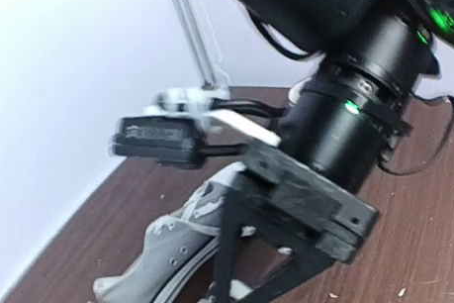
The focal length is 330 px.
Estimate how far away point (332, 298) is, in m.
0.312
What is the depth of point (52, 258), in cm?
45.0
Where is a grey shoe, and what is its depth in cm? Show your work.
Pixel: (180, 241)
Opposite edges: (156, 220), (201, 264)
Apparent size = sqrt((201 - 156)**2 + (264 - 220)**2) = 63 px
Real size ~ 7.2 cm
Distance from the camera = focal length * real size / apparent size = 330 * 7.2 / 63 = 37.7 cm
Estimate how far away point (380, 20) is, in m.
0.149
